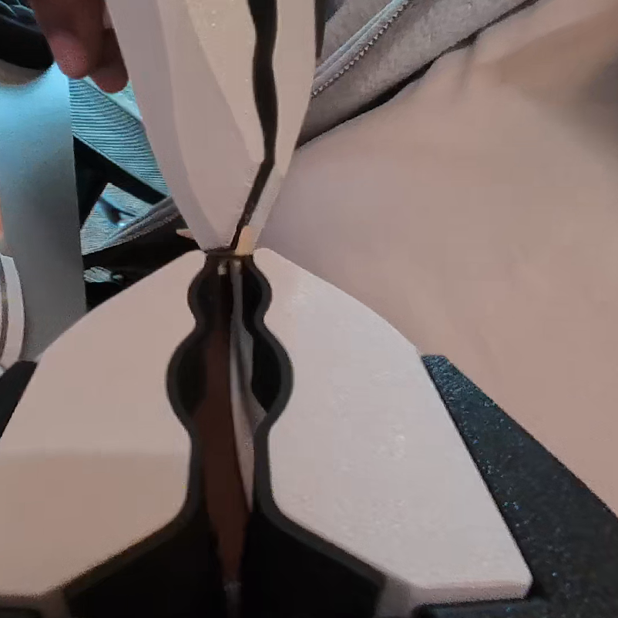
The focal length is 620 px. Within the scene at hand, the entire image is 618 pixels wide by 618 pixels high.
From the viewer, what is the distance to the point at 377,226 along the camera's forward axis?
0.220 m

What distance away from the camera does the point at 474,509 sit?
7.5cm

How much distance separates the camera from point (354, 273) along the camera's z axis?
8.47 inches

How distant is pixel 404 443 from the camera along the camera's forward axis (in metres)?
0.083

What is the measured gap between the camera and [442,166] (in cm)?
22.2

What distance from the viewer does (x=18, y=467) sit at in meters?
0.074

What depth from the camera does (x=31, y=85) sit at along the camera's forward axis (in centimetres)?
30.7

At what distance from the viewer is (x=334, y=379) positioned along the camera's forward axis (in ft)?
0.302

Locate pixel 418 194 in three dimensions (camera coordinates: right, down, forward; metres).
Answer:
(0.036, -0.040, 0.220)

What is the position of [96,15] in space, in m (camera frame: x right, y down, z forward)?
(-0.045, -0.063, 0.126)

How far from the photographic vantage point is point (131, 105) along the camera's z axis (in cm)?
52.6

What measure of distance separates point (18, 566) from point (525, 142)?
0.199m

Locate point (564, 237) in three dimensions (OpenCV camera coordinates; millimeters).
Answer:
(74, -21, 195)
